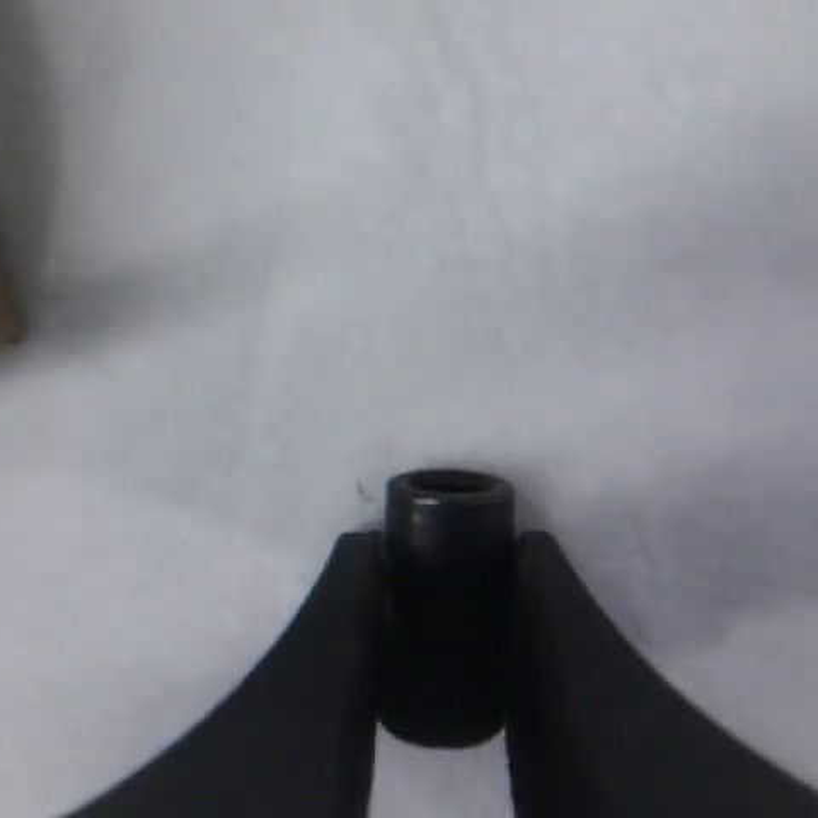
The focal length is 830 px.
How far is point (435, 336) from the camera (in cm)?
12.6
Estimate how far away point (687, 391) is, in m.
0.125
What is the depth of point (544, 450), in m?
0.126
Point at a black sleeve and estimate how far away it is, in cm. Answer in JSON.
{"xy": [449, 648], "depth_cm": 10.6}
